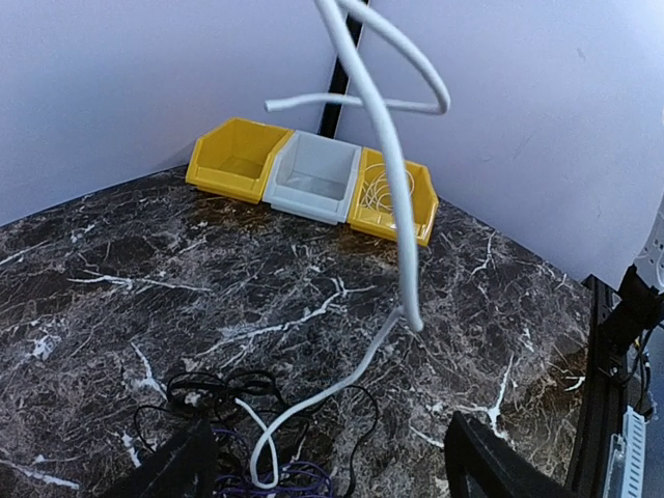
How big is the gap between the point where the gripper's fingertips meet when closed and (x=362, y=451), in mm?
205

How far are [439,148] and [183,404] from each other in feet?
2.332

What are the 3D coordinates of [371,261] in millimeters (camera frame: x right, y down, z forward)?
(65, 15, 474)

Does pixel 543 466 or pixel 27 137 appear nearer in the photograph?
pixel 543 466

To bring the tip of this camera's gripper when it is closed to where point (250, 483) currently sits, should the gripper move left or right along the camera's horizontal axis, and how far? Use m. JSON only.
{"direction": "left", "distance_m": 0.057}

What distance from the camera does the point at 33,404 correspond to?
0.211 meters

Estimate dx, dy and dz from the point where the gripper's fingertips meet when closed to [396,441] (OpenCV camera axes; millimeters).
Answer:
(61, 111, 182)

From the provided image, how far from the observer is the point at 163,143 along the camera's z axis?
0.558 metres

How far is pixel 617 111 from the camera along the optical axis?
469 millimetres

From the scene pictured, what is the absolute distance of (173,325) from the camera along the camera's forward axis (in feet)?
1.055

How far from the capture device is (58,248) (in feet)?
1.168

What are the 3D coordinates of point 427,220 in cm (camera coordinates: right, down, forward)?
(14.7, -4.3, 48.9)

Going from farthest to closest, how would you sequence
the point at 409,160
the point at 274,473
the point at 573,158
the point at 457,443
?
the point at 409,160
the point at 573,158
the point at 274,473
the point at 457,443

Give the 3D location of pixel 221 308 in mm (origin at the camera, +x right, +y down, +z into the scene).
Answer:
(-105, 60, 355)

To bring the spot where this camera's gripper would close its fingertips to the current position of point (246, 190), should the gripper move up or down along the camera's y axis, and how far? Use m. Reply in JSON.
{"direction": "up", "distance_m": 0.138}

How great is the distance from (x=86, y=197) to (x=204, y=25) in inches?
13.20

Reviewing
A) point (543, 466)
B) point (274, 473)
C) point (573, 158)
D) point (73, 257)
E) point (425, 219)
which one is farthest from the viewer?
point (573, 158)

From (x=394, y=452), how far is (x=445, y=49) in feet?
2.435

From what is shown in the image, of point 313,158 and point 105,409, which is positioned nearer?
point 105,409

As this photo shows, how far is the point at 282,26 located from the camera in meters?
0.611

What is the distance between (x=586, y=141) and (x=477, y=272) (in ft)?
1.190

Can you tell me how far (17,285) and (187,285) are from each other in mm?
209

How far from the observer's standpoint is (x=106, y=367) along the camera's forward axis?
0.264 metres

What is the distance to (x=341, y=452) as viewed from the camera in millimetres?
258

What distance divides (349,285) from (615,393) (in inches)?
16.24

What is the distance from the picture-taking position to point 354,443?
267mm

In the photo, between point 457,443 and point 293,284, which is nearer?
point 457,443
